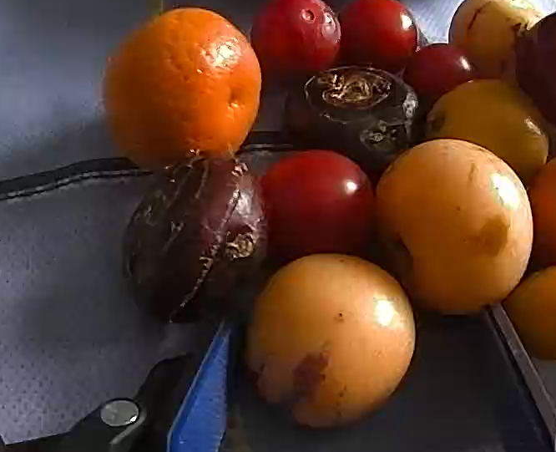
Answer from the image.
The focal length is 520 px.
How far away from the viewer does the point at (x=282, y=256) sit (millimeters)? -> ~127 millimeters
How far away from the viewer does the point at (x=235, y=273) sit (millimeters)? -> ~113 millimeters
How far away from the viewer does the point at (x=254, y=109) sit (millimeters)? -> ~144 millimeters
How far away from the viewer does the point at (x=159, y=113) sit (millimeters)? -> ~127 millimeters
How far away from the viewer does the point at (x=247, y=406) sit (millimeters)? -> ~122 millimeters
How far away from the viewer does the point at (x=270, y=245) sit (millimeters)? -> ~126 millimeters
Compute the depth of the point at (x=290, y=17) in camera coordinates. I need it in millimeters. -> ~157 millimeters
